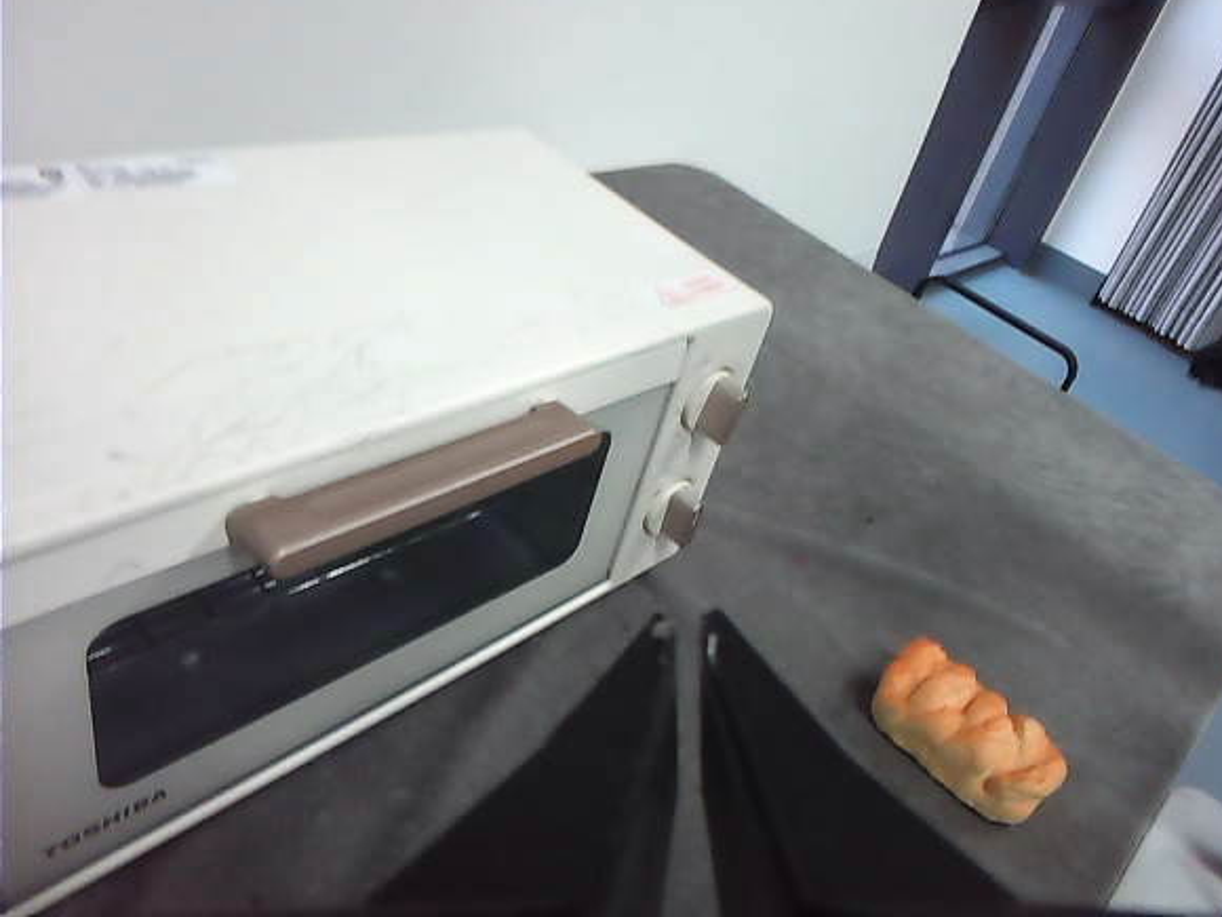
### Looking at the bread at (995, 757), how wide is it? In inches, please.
The real-world width of the bread at (995, 757) is close to 2.2 in.

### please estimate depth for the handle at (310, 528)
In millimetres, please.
The depth of the handle at (310, 528) is 294 mm.

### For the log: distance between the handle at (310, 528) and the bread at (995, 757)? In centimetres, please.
The bread at (995, 757) lies at a distance from the handle at (310, 528) of about 37.7 cm.

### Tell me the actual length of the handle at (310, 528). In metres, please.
Physically, the handle at (310, 528) is about 0.133 m in length.

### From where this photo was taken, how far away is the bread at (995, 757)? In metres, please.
From where the picture was taken, the bread at (995, 757) is about 0.504 m away.

